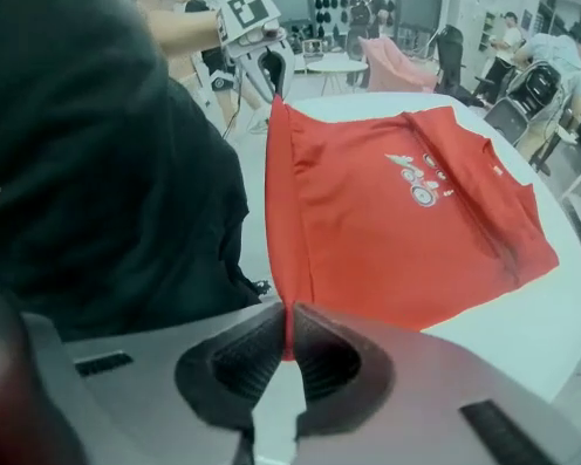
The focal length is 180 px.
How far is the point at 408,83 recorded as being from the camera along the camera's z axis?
40.15 inches

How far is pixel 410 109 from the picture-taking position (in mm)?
369

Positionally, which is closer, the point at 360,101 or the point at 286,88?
the point at 286,88

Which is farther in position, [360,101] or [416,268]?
[360,101]

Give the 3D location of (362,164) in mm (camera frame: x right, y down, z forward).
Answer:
(111, -103, 248)

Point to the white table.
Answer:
(558, 285)

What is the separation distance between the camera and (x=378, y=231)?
7.43 inches

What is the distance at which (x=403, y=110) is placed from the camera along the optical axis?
0.369 m

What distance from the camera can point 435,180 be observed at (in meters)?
0.246

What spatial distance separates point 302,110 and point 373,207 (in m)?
0.369

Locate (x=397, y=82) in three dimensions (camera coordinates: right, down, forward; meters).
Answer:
(0.934, -1.268, 1.077)

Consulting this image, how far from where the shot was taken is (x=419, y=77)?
1160mm

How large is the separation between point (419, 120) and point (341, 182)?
10.82 inches

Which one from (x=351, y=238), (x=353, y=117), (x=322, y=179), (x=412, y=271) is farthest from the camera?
(x=353, y=117)

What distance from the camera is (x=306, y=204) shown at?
0.248 m

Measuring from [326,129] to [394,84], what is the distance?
1.571 metres

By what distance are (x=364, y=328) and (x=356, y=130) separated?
35.9 centimetres

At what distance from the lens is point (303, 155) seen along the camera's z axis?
11.62 inches
